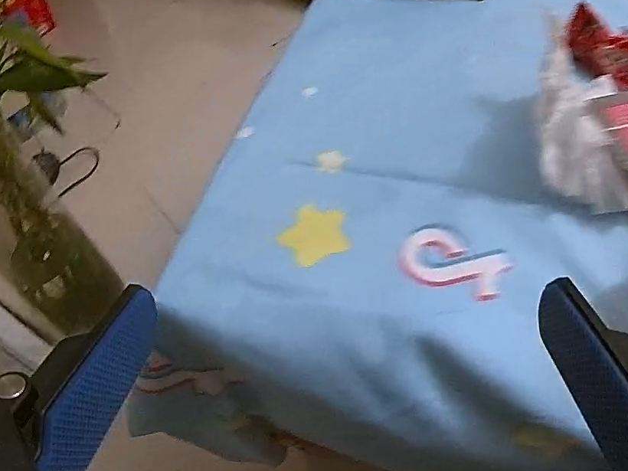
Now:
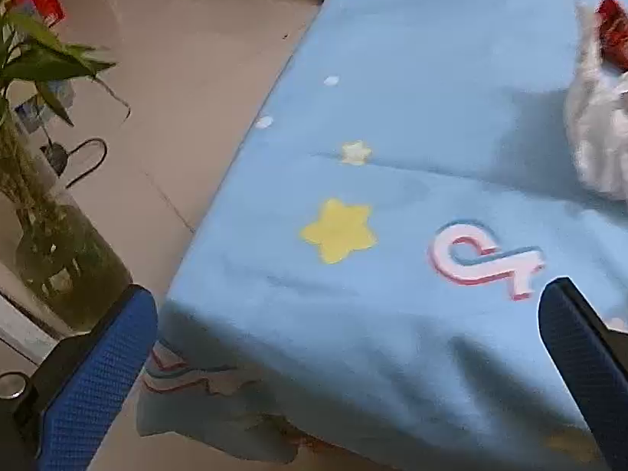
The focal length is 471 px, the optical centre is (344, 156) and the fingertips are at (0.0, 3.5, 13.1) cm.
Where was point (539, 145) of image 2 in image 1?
[508, 151]
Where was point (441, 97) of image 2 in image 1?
[414, 106]
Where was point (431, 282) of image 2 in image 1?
[400, 283]
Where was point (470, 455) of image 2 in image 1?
[440, 450]
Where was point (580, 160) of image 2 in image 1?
[546, 165]
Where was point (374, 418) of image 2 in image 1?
[348, 414]
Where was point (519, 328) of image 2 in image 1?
[486, 327]
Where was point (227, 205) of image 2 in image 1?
[209, 212]
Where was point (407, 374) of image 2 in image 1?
[375, 370]
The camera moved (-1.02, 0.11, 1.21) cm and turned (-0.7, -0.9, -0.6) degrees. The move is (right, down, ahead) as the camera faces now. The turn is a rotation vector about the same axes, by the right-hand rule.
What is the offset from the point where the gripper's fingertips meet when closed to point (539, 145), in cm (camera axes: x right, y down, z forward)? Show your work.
Match in image 1: (508, 151)
Lens distortion: too large to triangulate
Estimated depth ≈ 26.1 cm
Right of the camera ≈ 11.5 cm
Down from the camera ≈ -0.7 cm
Offset = (right, down, depth) - fingertips = (11.5, -0.7, 26.1) - (0.0, 3.5, 13.1) = (11.5, -4.2, 13.0) cm
Between the fingers? no
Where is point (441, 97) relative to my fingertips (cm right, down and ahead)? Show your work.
Match in image 1: (414, 106)
Lens distortion: small
With the camera's turn undone = (414, 106) rotated by (0.7, 0.9, 0.6) degrees = (422, 101)
Disparity in x = 422 - 441 = -19 px
Pixels from centre = 422 - 344 = 78 px
Depth = (focal length · move right - pixels from centre · move ahead) / disparity = (471 · (-1.02) - 78 · 1.21) / (-19) = (-480.42 - 94.38) / (-19) = -574.8 / (-19) = 30.3 cm
Right of the camera = (x - centre x) · depth / focal length = (441 - 344) · 30.3 / 471 = 6.2 cm
Down from the camera = (y - centre y) · depth / focal length = (97 - 156) · 30.3 / 471 = -3.8 cm
Offset = (right, down, depth) - fingertips = (6.2, -3.8, 30.3) - (0.0, 3.5, 13.1) = (6.2, -7.3, 17.2) cm
Between the fingers? no
